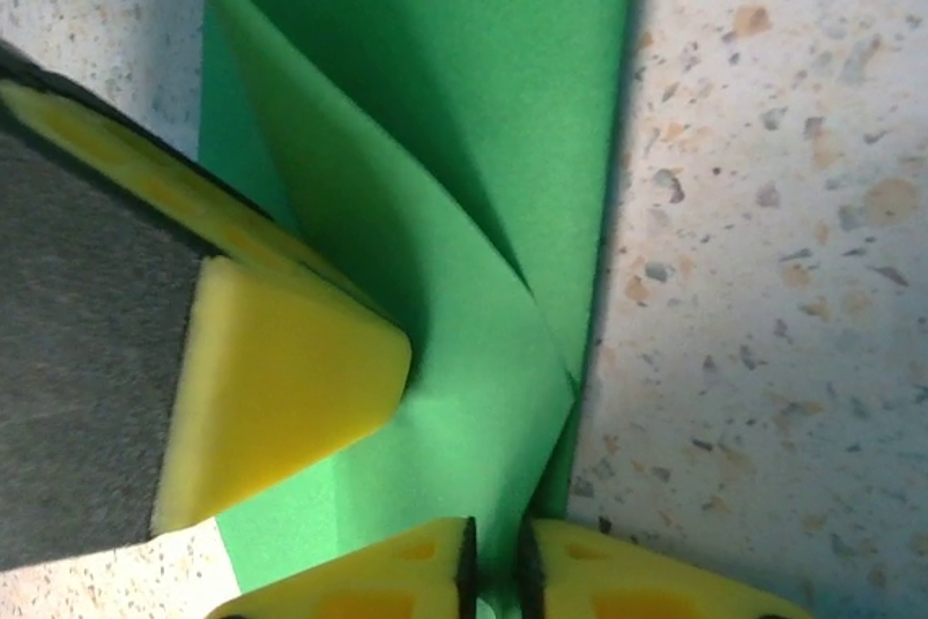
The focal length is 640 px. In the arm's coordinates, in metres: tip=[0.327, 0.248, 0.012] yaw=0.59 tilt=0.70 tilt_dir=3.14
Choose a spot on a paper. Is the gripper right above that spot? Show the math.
Paper: pixel (457, 161)
Where the gripper would land: (501, 549)
Gap right in the image ≈ -0.008 m
Gap up in the image ≈ 0.057 m
Image right, in the arm's axes = (cos(yaw), sin(yaw)) = (cos(0.59), sin(0.59)) = (0.831, 0.556)
Image up, in the arm's axes = (-sin(yaw), cos(yaw)) = (-0.556, 0.831)
Move = gap right × image right + gap up × image up = -0.008 × (0.831, 0.556) + 0.057 × (-0.556, 0.831) = (-0.038, 0.043) m
Target = tip + move = (0.327, 0.248) + (-0.038, 0.043) = (0.289, 0.291) m
Length of the move = √((-0.038)² + 0.043²) = 0.057 m
Lined up (within 0.02 m)? 0.057 ≥ 0.02, so no
